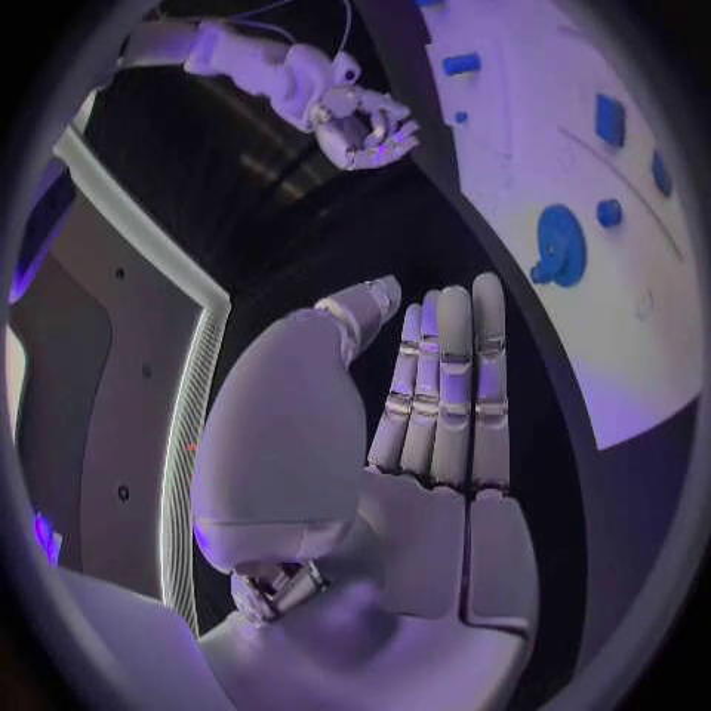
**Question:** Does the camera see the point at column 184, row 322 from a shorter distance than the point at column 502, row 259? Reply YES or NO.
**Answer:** NO

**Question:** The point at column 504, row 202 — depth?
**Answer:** The distance between the camera and the point at column 504, row 202 comes out to 17.9 cm.

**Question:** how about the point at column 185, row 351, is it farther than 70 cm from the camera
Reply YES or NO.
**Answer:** YES

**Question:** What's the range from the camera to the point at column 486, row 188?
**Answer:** Along the camera's viewing axis, the point at column 486, row 188 is 20.6 cm out.

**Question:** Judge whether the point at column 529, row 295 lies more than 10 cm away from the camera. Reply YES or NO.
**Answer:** YES

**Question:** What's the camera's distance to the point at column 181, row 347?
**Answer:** The estimated depth of the point at column 181, row 347 from the camera is 123.3 cm.

